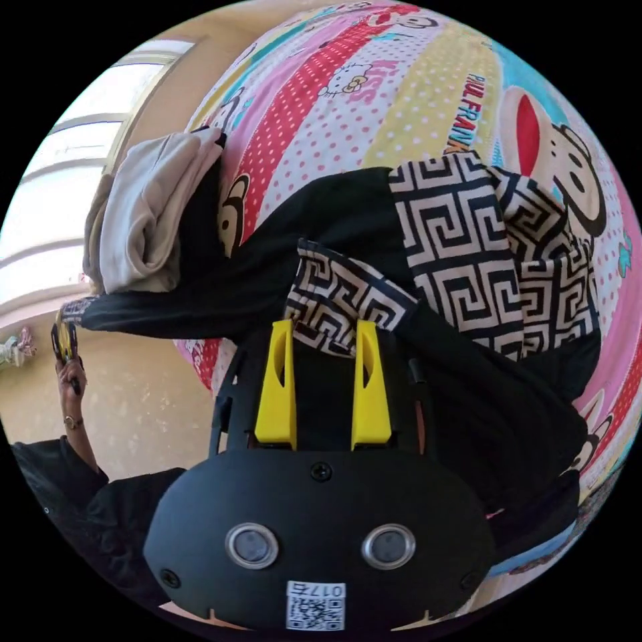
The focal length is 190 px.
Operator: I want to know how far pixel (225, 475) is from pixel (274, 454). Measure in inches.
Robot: 0.7 in.
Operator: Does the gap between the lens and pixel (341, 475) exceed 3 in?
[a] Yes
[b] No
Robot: b
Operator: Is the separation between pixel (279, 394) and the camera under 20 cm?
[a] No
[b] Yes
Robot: b
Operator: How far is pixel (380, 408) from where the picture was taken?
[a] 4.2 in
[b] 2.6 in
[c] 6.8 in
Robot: b
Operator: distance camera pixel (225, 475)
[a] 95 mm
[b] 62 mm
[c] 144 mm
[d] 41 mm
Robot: d
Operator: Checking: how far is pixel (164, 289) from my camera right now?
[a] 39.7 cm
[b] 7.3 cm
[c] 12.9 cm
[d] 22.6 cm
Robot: d
